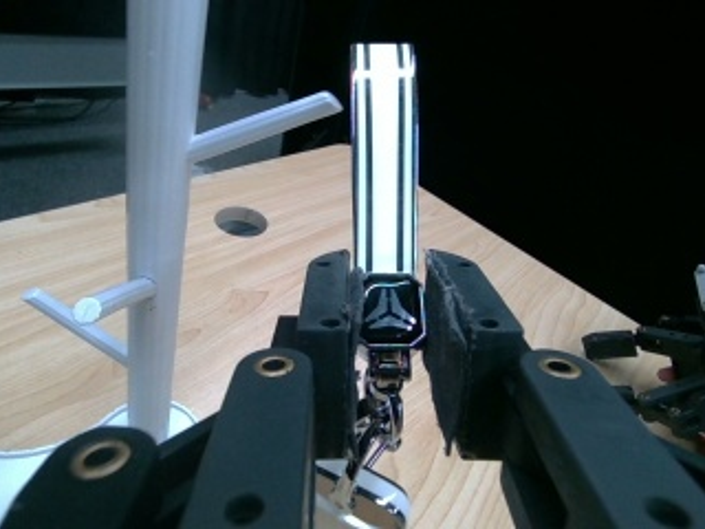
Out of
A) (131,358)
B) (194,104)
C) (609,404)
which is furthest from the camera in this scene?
(131,358)

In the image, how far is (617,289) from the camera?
71.4 cm

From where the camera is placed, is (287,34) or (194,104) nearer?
(194,104)

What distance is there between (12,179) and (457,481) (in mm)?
1558

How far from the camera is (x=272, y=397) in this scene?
65 millimetres

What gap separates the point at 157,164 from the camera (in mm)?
146

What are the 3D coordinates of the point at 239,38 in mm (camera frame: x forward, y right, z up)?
(2184, -524, 1041)

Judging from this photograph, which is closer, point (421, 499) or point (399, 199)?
point (399, 199)

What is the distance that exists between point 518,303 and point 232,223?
0.285 meters

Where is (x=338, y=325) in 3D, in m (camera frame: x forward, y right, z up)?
(0.082, -0.003, -0.010)

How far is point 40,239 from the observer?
364 millimetres

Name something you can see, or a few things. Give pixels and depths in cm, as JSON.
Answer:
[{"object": "white peg stand", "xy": [161, 166], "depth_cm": 14.7}]

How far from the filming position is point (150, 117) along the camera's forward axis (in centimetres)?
13.9

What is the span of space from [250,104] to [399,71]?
2.398 meters

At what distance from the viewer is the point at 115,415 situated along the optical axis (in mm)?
258

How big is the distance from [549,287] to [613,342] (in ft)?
0.340

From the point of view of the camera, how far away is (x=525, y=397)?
6.9cm

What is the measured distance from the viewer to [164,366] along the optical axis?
203 millimetres
